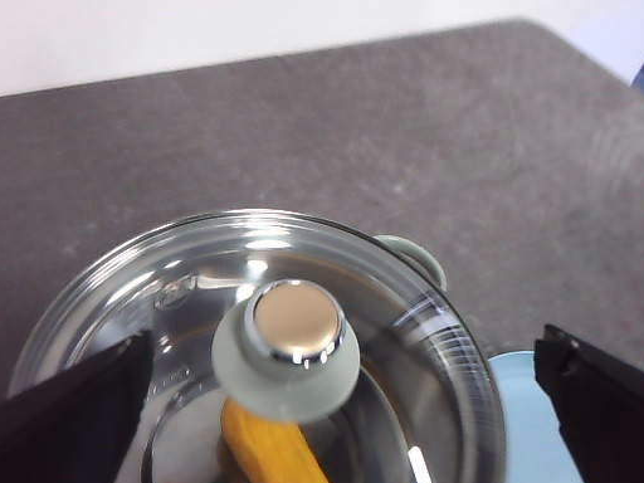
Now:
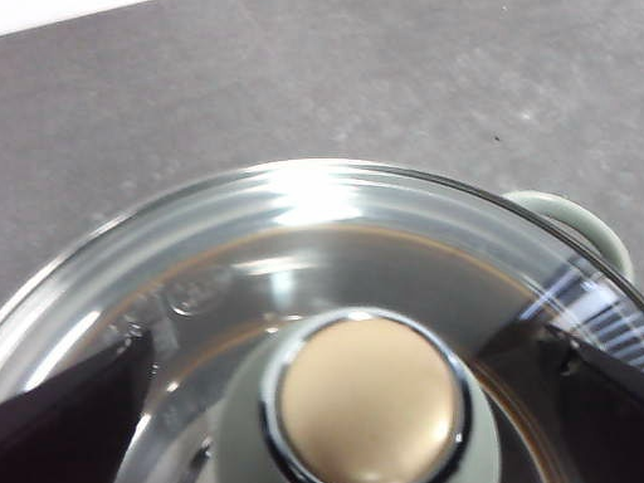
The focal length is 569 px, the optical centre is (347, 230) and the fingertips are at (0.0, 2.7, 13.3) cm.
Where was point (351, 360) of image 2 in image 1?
[288, 301]
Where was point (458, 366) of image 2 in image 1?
[339, 310]
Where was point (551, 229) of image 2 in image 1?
[402, 259]
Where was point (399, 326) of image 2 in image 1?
[312, 288]
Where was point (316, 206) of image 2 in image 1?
[256, 239]
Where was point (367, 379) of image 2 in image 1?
[296, 310]
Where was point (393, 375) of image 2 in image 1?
[307, 309]
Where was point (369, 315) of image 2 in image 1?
[298, 282]
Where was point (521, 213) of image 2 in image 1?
[385, 248]
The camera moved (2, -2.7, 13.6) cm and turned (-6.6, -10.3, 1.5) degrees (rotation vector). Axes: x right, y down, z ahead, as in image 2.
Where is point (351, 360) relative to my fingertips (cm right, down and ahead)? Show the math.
Match in image 1: (288, 301)
Lens distortion: small
With the camera's turn undone = (288, 301) rotated by (6.6, 10.3, -1.5) degrees = (392, 235)
Shift in y = 235 - 360 = -125 px
Pixels from centre = 235 - 230 = 5 px
Depth = (focal length · move down - pixels from centre · move ahead) / shift = (569 · (-2.7) - 5 · 13.6) / (-125) = (-1536.3 - 68) / (-125) = -1604.3 / (-125) = 12.8 cm
Right of the camera = (x - centre x) · depth / focal length = (351 - 347) · 12.8 / 569 = 0.1 cm
Down from the camera = (y - centre y) · depth / focal length = (360 - 230) · 12.8 / 569 = 2.9 cm
Offset = (right, down, depth) - fingertips = (0.1, 2.9, 12.8) - (0.0, 2.7, 13.3) = (0.1, 0.2, -0.5) cm
Between the fingers? yes
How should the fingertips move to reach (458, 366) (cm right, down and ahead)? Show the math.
Match in image 1: (339, 310)
Lens distortion: small
With the camera's turn undone = (339, 310) rotated by (6.6, 10.3, -1.5) degrees = (443, 243)
Shift in y = 243 - 366 = -123 px
Pixels from centre = 243 - 230 = 13 px
Depth = (focal length · move down - pixels from centre · move ahead) / shift = (569 · (-2.7) - 13 · 13.6) / (-123) = (-1536.3 - 176.8) / (-123) = -1713.1 / (-123) = 13.9 cm
Right of the camera = (x - centre x) · depth / focal length = (458 - 347) · 13.9 / 569 = 2.7 cm
Down from the camera = (y - centre y) · depth / focal length = (366 - 230) · 13.9 / 569 = 3.3 cm
Offset = (right, down, depth) - fingertips = (2.7, 3.3, 13.9) - (0.0, 2.7, 13.3) = (2.7, 0.6, 0.6) cm
Between the fingers? maybe
